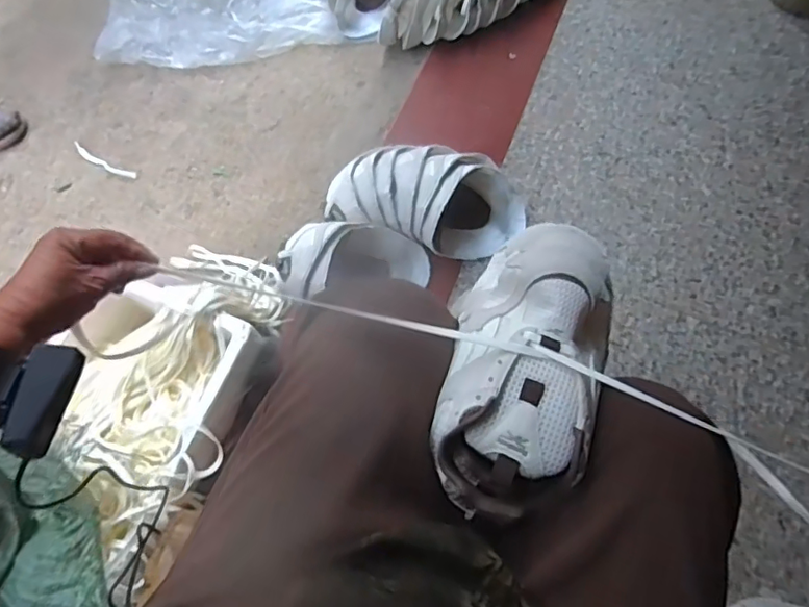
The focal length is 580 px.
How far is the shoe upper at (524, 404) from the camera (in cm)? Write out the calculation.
Edges: (555, 223), (498, 522)
Actual span ≈ 25.2 cm
Span in pixels = √((555 - 498)² + (522 - 223)²) = 304 px
Depth = focal length · actual span / span in pixels = 580 · 25.2 / 304 = 48.1 cm
